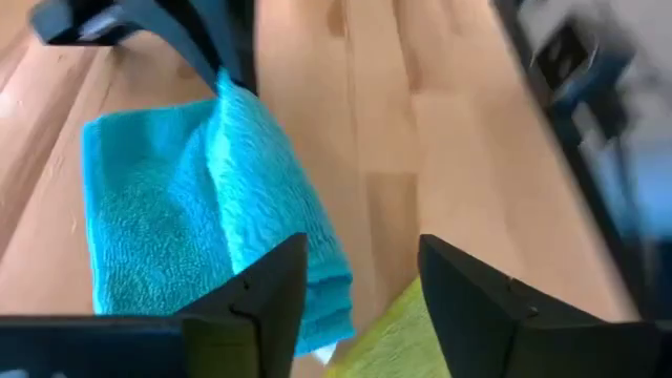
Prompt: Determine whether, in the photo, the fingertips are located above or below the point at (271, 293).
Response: Above.

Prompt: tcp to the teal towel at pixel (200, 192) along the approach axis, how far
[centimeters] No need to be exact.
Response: ~7 cm.

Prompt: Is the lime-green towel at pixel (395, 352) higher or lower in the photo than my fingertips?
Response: Lower.

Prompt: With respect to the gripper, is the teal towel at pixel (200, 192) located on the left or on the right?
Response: Left.

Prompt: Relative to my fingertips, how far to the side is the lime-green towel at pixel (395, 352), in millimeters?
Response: Right by 17 mm.

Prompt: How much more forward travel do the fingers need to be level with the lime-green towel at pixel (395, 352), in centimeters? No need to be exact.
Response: ~3 cm.

